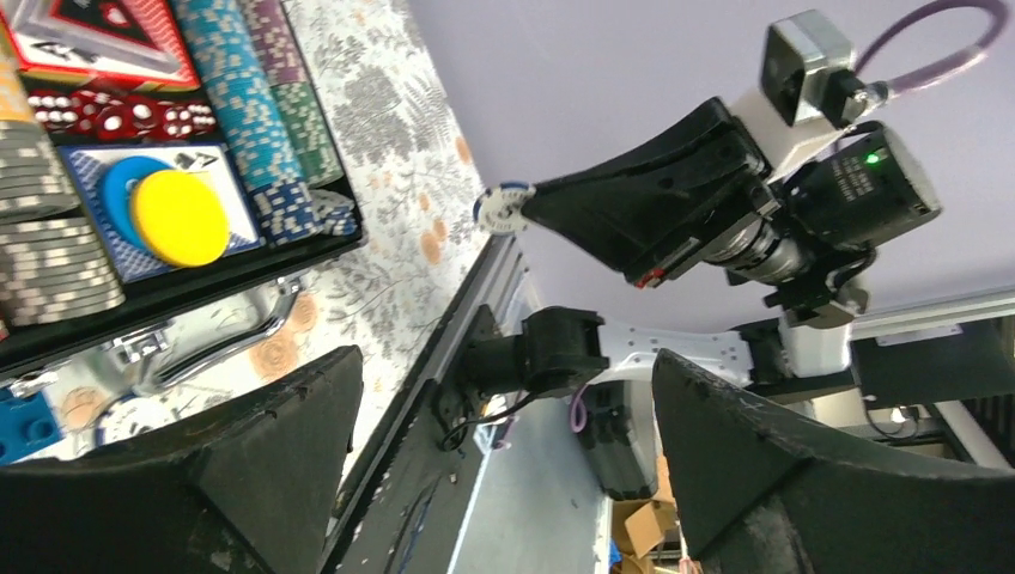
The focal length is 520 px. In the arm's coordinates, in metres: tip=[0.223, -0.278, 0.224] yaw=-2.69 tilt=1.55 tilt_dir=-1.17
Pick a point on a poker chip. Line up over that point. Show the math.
Poker chip: at (135, 415)
Where the gripper would land: (63, 460)
Error right in the image ≈ 0.018 m
Error up in the image ≈ 0.027 m
Image right, in the arm's axes = (cos(yaw), sin(yaw)) = (cos(-2.69), sin(-2.69)) = (-0.900, -0.436)
Image up, in the arm's axes = (-sin(yaw), cos(yaw)) = (0.436, -0.900)
Move = error right · image right + error up · image up = 0.018 · (-0.900, -0.436) + 0.027 · (0.436, -0.900) = (-0.004, -0.032) m
Goal = tip + move = (0.223, -0.278) + (-0.004, -0.032) = (0.219, -0.310) m
Length of the move = √((-0.004)² + (-0.032)²) = 0.032 m
Lined up already (within 0.02 m)? 0.032 ≥ 0.02, so no
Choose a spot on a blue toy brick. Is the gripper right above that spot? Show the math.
Blue toy brick: at (30, 429)
Where the gripper would land: (63, 460)
Error right in the image ≈ -0.022 m
Error up in the image ≈ 0.004 m
Image right, in the arm's axes = (cos(yaw), sin(yaw)) = (cos(-2.69), sin(-2.69)) = (-0.900, -0.436)
Image up, in the arm's axes = (-sin(yaw), cos(yaw)) = (0.436, -0.900)
Move = error right · image right + error up · image up = -0.022 · (-0.900, -0.436) + 0.004 · (0.436, -0.900) = (0.022, 0.006) m
Goal = tip + move = (0.223, -0.278) + (0.022, 0.006) = (0.245, -0.272) m
Length of the move = √(0.022² + 0.006²) = 0.023 m
Lined up (within 0.02 m)? 0.023 ≥ 0.02, so no
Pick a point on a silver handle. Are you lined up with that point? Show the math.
Silver handle: at (192, 365)
Where the gripper would land: (63, 460)
Error right in the image ≈ 0.031 m
Error up in the image ≈ 0.059 m
Image right, in the arm's axes = (cos(yaw), sin(yaw)) = (cos(-2.69), sin(-2.69)) = (-0.900, -0.436)
Image up, in the arm's axes = (-sin(yaw), cos(yaw)) = (0.436, -0.900)
Move = error right · image right + error up · image up = 0.031 · (-0.900, -0.436) + 0.059 · (0.436, -0.900) = (-0.002, -0.067) m
Goal = tip + move = (0.223, -0.278) + (-0.002, -0.067) = (0.221, -0.345) m
Length of the move = √((-0.002)² + (-0.067)²) = 0.067 m
Lined up (within 0.02 m)? 0.067 ≥ 0.02, so no
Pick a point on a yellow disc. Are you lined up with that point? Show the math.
Yellow disc: at (177, 214)
Where the gripper would land: (63, 460)
Error right in the image ≈ -0.025 m (as if seen from straight overhead; perspective puts the point's pixel right of the landing spot)
Error up in the image ≈ 0.110 m
Image right, in the arm's axes = (cos(yaw), sin(yaw)) = (cos(-2.69), sin(-2.69)) = (-0.900, -0.436)
Image up, in the arm's axes = (-sin(yaw), cos(yaw)) = (0.436, -0.900)
Move = error right · image right + error up · image up = -0.025 · (-0.900, -0.436) + 0.110 · (0.436, -0.900) = (0.070, -0.088) m
Goal = tip + move = (0.223, -0.278) + (0.070, -0.088) = (0.293, -0.366) m
Length of the move = √(0.070² + (-0.088)²) = 0.112 m
Lined up (within 0.02 m)? 0.112 ≥ 0.02, so no
